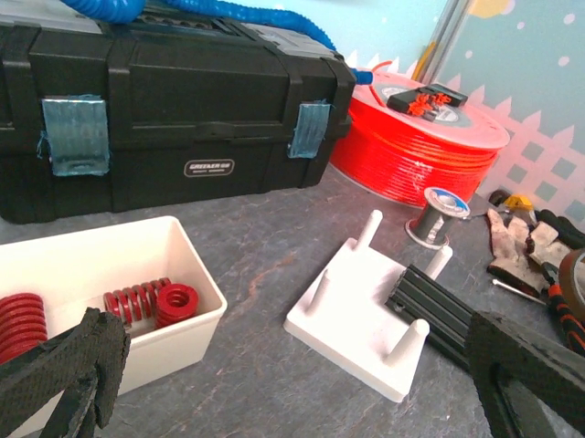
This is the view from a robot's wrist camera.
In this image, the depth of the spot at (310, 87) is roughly 16.5 in.
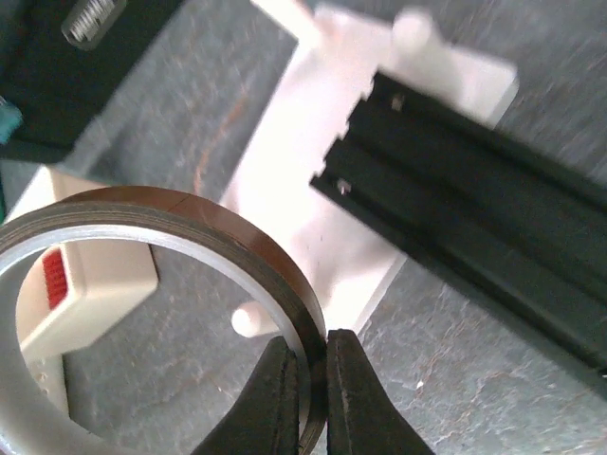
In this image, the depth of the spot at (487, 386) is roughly 6.2 in.
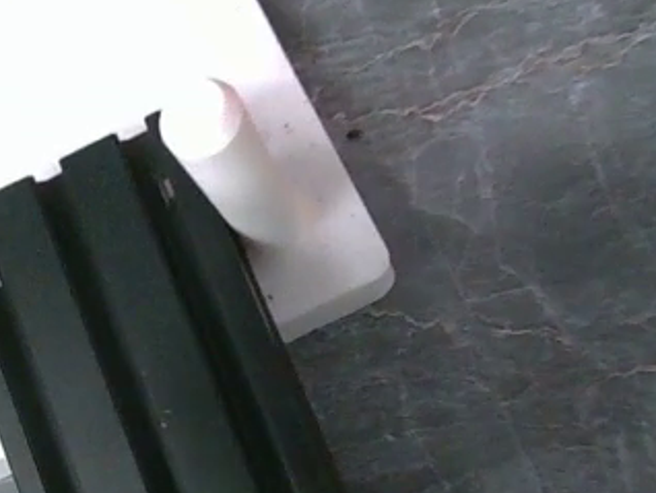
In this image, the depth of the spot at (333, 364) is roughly 7.0 in.
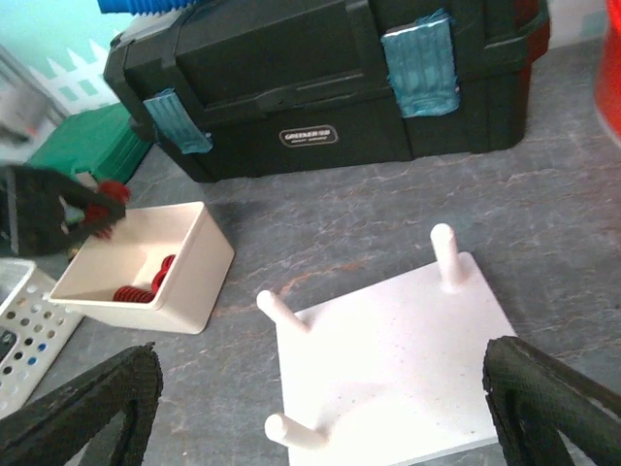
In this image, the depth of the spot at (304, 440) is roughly 8.0 in.
